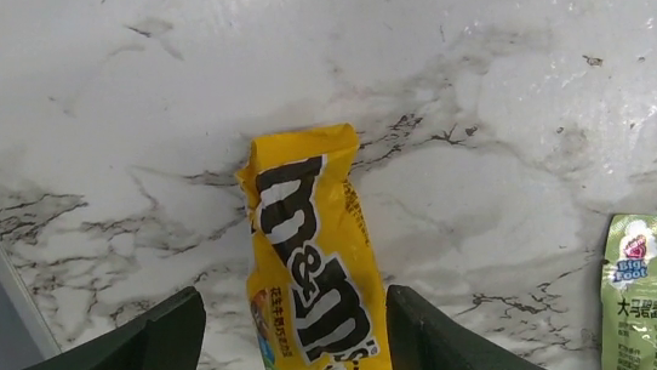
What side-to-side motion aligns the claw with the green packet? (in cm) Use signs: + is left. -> -12.5
